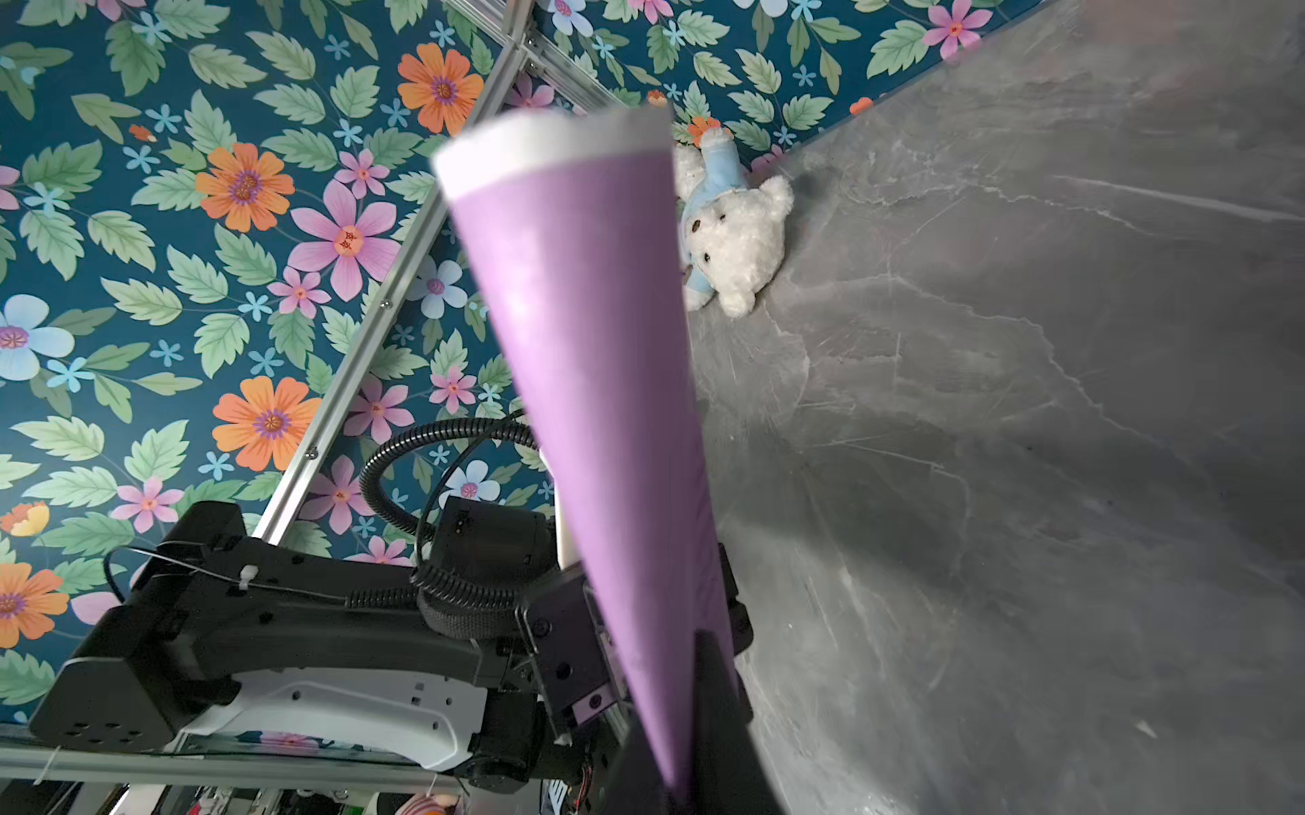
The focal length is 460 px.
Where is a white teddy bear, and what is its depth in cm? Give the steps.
Position in the image: (731, 222)
Edge pixels: (730, 134), (743, 314)
Apparent span = sqrt((743 - 730)^2 + (314 - 134)^2) = 180 px
Actual span: about 21.0 cm
Depth = focal length * actual span / apparent span = 460 * 21.0 / 180 = 53.7 cm
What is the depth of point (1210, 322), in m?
0.23
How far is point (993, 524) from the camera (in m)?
0.27
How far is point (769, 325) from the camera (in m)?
0.53
